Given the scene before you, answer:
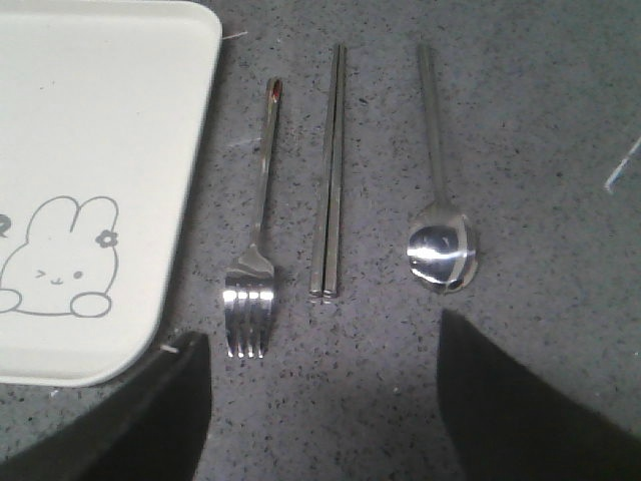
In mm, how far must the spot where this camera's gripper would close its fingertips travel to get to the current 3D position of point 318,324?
128

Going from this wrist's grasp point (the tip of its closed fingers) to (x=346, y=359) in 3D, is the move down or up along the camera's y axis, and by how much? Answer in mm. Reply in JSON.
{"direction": "down", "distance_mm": 30}

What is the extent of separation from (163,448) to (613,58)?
0.37 meters

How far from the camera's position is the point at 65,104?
0.32 m

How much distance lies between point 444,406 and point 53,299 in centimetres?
21.2

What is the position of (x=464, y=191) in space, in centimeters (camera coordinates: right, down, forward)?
(8.4, -2.1, 28.2)

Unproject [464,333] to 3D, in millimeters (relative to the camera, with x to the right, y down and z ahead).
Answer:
(32, 22, 106)

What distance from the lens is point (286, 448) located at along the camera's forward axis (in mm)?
216

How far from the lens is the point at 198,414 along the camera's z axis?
10.5 cm

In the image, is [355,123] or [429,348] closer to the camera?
[429,348]

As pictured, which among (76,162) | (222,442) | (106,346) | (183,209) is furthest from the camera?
(76,162)

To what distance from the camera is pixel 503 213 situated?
0.27 metres

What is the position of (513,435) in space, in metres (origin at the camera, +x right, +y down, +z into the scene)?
(0.031, 0.033, 0.079)

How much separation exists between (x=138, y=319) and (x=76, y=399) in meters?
0.04

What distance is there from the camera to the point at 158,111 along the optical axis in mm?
313

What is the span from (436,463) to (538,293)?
0.324 feet

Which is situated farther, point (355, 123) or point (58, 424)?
point (355, 123)

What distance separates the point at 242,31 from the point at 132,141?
0.386 ft

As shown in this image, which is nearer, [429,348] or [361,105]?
[429,348]

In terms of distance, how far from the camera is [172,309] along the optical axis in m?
0.25

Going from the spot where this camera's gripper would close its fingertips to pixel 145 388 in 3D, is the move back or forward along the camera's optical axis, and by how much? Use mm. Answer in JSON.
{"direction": "back", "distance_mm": 30}

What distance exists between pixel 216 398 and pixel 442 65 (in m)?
0.25

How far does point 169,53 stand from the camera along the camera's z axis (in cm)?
33.9

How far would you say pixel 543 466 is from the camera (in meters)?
0.07

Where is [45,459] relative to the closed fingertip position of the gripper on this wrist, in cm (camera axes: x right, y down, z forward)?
(-4.0, -0.1, -5.0)

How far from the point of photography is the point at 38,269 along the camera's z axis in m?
0.26

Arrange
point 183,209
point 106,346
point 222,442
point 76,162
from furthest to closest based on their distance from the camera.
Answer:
point 76,162
point 183,209
point 106,346
point 222,442
